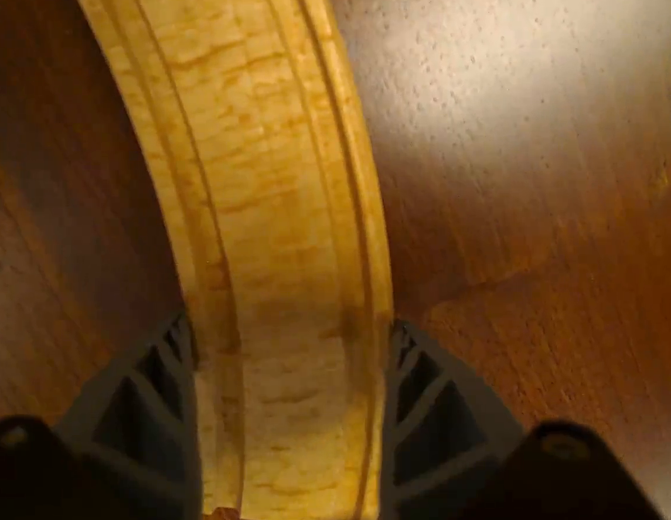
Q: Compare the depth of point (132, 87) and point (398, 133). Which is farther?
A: point (398, 133)
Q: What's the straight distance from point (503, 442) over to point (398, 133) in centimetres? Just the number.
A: 6.5
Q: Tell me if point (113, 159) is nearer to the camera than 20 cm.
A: yes
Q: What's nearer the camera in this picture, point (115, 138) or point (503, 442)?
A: point (503, 442)
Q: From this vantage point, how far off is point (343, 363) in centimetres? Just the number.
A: 11.6
